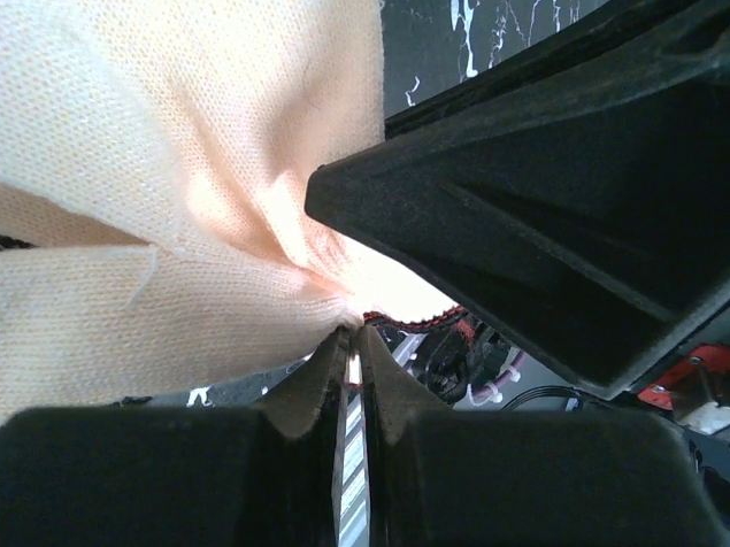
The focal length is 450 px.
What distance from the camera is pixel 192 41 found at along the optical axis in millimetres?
95

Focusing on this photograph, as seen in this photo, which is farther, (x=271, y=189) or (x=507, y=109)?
(x=271, y=189)

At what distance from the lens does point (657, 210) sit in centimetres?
7.8

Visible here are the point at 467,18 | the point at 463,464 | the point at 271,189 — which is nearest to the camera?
the point at 463,464

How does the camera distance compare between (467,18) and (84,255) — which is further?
(467,18)

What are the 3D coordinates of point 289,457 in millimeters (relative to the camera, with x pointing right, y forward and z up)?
(-8, 45, -19)

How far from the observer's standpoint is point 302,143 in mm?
116

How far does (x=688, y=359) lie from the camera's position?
0.267ft

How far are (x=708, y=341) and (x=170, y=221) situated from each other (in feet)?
0.344

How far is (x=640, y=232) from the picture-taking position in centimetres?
8.1

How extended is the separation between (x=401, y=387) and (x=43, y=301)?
0.226ft

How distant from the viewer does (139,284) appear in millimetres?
90

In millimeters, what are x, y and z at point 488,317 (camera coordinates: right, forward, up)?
(27, 99, -10)

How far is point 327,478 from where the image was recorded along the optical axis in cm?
6.5

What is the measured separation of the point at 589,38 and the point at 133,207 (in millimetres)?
93

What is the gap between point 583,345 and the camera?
9.3 cm

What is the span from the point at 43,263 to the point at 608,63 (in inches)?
3.99

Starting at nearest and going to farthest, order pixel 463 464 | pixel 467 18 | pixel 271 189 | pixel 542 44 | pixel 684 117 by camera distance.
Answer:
pixel 463 464, pixel 684 117, pixel 542 44, pixel 271 189, pixel 467 18

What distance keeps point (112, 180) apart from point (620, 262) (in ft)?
0.314

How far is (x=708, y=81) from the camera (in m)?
0.064

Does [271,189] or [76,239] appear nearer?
[76,239]

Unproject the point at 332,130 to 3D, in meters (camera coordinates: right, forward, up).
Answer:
(-0.008, 0.113, 0.036)

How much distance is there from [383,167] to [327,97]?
33mm
